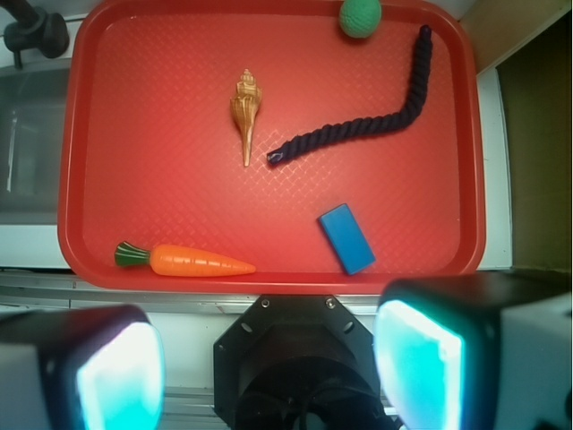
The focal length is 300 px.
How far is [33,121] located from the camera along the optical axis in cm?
28.8

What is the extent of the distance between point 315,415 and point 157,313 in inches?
6.97

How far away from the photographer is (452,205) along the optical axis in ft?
0.96

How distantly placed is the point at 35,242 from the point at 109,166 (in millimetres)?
109

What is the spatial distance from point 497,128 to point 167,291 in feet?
1.28

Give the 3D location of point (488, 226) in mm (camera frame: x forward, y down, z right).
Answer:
(304, 7, 232)

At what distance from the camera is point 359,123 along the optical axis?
27.7 centimetres

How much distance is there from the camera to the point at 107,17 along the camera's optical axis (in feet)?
0.94

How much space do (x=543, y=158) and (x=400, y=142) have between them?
0.469 ft

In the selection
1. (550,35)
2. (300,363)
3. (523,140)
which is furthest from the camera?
(523,140)

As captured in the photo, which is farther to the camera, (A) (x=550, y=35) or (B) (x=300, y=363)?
(A) (x=550, y=35)

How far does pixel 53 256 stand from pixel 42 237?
0.02 m

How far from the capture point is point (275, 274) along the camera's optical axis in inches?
11.02

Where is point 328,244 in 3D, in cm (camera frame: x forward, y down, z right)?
(28.5, 2.4, 5.4)

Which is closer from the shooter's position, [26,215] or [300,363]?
[300,363]

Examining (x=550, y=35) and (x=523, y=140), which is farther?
(x=523, y=140)

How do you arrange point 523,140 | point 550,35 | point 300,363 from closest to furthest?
1. point 300,363
2. point 550,35
3. point 523,140

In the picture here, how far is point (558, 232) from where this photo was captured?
0.25 metres

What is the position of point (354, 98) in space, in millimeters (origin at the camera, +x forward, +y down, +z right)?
(295, -121, 84)

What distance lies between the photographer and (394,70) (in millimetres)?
298

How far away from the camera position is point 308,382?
0.19m

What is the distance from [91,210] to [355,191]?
25.8 centimetres

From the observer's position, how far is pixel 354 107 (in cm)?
29.4
